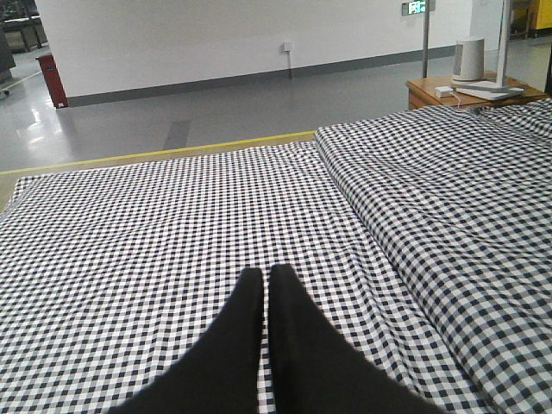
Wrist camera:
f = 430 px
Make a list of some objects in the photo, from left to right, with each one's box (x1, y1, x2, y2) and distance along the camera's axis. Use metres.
1. wooden side table: [406, 72, 549, 110], 1.904 m
2. white power adapter: [435, 86, 453, 98], 1.749 m
3. white cylindrical device: [452, 37, 485, 82], 1.841 m
4. metal pole: [496, 0, 511, 86], 1.614 m

